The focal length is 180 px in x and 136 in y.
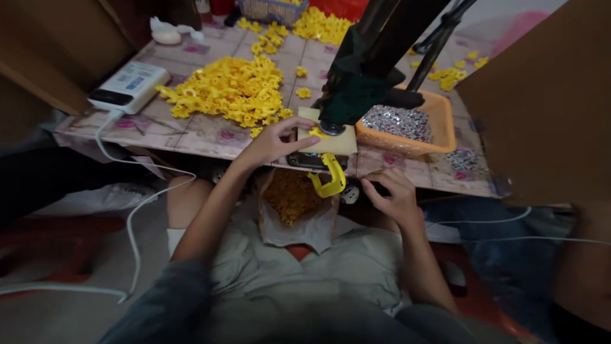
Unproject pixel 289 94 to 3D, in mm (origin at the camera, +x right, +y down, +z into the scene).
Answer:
(-39, -246, 429)

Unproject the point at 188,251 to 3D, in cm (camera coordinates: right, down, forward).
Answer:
(-18.7, 16.8, 28.6)

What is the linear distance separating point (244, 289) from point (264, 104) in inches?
18.69

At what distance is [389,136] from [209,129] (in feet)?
1.141

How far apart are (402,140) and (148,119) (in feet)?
1.605

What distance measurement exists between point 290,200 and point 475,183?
1.960 feet

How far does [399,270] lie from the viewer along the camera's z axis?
39.5 cm

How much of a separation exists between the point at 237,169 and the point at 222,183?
39 millimetres

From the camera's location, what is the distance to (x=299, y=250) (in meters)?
0.534

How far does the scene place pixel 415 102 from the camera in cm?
24.4

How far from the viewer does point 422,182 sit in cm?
39.9

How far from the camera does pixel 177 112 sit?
1.079 feet

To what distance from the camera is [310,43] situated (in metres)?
0.533

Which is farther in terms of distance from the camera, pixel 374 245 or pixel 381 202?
pixel 374 245

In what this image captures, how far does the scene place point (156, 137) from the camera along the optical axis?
31.4cm

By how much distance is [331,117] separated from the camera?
25.2 cm

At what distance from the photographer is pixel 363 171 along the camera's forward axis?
376mm

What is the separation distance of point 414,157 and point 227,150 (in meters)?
0.401

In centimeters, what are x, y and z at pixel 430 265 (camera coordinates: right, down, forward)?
(21.3, 21.2, 32.6)
